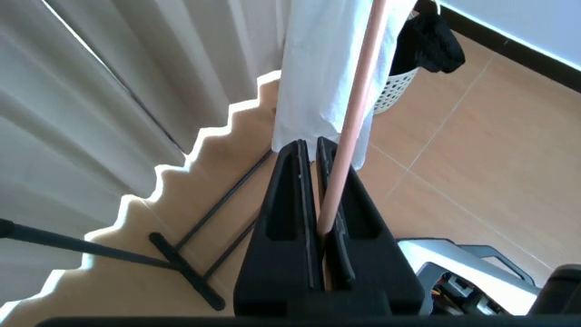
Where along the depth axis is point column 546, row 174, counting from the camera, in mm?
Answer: 1293 millimetres
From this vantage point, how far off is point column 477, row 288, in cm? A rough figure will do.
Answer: 84 centimetres
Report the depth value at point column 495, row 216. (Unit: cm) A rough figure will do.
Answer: 123 centimetres
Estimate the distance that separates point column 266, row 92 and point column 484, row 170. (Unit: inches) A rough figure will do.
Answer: 42 inches
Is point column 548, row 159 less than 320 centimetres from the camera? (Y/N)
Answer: Y
